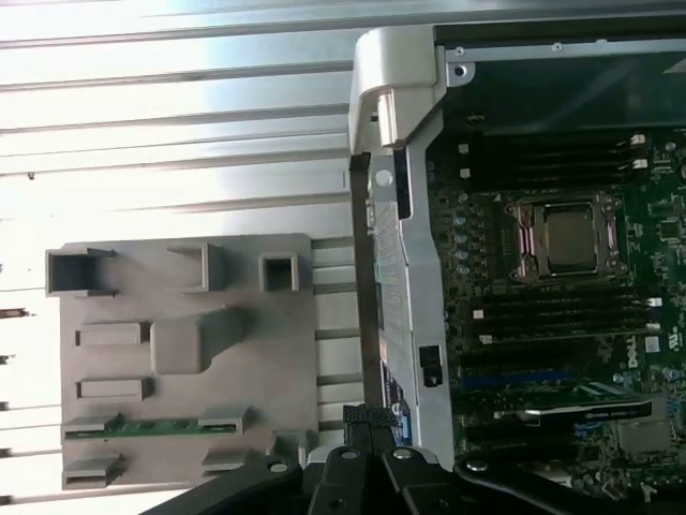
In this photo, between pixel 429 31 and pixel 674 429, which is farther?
pixel 674 429

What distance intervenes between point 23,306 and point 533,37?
435mm

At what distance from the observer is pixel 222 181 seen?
37.5 cm

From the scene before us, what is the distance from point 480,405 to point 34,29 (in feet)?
1.67

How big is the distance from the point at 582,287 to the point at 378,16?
29.8 cm

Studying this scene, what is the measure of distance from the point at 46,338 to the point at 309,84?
32.2 centimetres

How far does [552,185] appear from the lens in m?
0.36

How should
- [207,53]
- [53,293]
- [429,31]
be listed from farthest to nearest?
[207,53], [53,293], [429,31]

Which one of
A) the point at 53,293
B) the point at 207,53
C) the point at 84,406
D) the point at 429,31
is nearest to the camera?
the point at 429,31

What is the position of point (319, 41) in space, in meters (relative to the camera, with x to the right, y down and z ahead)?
(-0.019, -0.200, 0.380)

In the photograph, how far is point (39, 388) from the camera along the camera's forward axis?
365mm

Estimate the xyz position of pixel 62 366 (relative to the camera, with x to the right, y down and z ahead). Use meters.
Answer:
(-0.237, 0.087, 0.357)

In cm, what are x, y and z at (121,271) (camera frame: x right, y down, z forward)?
(-18.9, 0.7, 36.3)

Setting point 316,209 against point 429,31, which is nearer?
point 429,31

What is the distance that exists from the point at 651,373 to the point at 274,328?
1.063ft

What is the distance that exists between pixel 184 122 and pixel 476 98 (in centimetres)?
24.8

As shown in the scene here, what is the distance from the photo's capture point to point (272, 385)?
0.36 metres

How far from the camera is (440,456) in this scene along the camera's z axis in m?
0.20

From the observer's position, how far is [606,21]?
215 millimetres

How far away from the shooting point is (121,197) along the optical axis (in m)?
0.37

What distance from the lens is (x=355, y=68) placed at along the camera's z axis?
22.7 cm

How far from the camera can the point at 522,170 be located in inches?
14.20
